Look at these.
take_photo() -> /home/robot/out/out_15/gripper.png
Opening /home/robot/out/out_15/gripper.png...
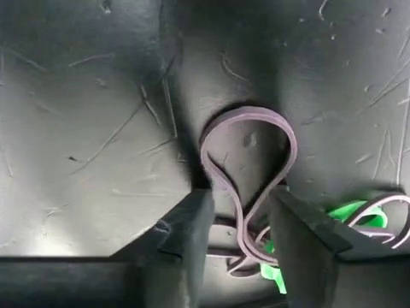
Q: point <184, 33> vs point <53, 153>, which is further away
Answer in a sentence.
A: Point <53, 153> is the farther one.
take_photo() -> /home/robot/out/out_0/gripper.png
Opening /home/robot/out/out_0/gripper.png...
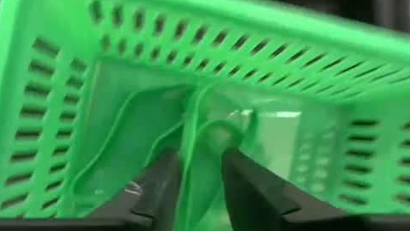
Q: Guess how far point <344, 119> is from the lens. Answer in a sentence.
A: It's about 6.1 in away.
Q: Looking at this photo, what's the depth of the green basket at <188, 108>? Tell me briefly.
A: Maybe 5.3 in.
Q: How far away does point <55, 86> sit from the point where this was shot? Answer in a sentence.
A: The camera is 3.9 in from point <55, 86>.
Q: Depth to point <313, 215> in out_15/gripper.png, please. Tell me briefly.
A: 3.0 in or so.
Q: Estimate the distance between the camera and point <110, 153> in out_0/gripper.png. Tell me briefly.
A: Roughly 5.0 in from the viewpoint.
